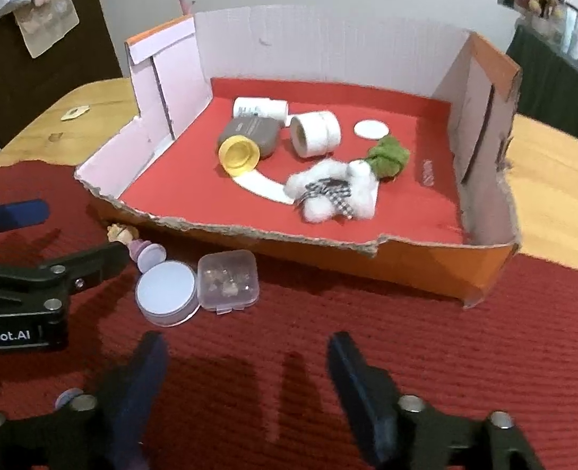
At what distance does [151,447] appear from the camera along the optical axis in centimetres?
12.5

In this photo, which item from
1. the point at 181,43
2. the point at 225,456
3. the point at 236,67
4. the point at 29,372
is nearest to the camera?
the point at 225,456

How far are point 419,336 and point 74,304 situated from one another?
0.215m

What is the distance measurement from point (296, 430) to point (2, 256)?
28.5cm

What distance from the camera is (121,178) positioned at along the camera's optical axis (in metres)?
0.240

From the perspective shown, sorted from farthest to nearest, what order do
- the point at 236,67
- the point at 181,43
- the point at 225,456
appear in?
the point at 236,67 → the point at 181,43 → the point at 225,456

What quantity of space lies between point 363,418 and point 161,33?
1.027 feet

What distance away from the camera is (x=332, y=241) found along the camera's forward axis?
14.0 centimetres

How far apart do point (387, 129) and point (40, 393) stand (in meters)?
0.346

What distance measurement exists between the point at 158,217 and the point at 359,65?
0.241m

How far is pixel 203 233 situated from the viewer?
0.174m

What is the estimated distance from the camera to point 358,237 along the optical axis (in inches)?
7.89

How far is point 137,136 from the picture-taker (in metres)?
0.251

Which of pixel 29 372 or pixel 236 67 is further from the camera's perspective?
pixel 236 67

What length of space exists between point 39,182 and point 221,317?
281 millimetres

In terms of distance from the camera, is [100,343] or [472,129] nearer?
[100,343]

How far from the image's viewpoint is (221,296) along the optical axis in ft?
0.565

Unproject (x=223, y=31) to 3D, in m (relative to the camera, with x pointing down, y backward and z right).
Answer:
(-0.213, -0.289, -0.060)

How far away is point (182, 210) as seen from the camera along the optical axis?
225 mm

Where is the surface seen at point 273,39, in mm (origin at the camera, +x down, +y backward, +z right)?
(-196, -287, -10)

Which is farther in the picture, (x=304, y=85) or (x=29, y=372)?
(x=304, y=85)

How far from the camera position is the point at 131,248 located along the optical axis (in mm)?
197

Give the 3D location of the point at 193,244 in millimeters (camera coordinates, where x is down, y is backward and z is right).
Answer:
(6, -211, -63)
